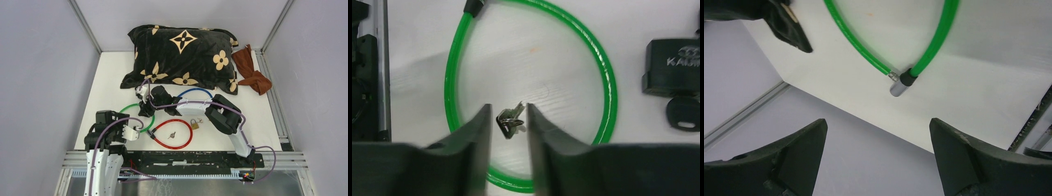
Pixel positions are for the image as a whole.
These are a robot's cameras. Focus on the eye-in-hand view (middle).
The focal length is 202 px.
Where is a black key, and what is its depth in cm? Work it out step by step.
Position in the image: (685, 114)
Endpoints: (686, 97), (686, 131)
Size in the image = 131 − 97 = 34 px
Real size ≈ 2.7 cm
Depth = focal length × real size / size in the image = 202 × 2.7 / 34 = 16.0 cm
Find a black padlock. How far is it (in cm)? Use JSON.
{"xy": [675, 70], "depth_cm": 16.4}
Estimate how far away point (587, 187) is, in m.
0.046
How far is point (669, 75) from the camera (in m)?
0.165
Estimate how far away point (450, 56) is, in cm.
24.5
